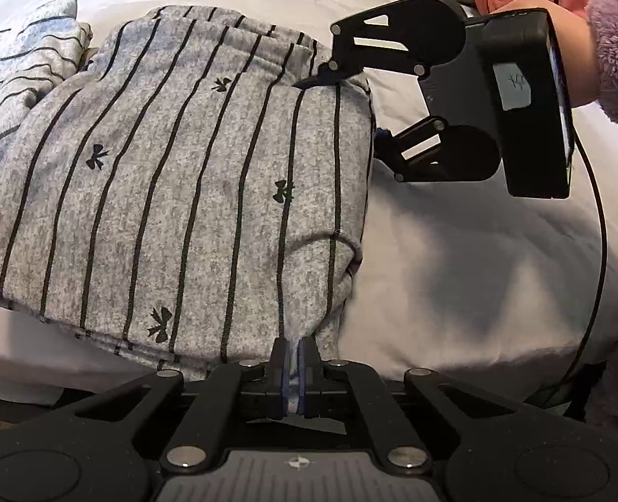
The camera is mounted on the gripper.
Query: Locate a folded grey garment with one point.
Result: (175, 183)
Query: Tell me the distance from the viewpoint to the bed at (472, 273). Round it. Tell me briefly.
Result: The depth at the bed at (472, 273) is 24cm.
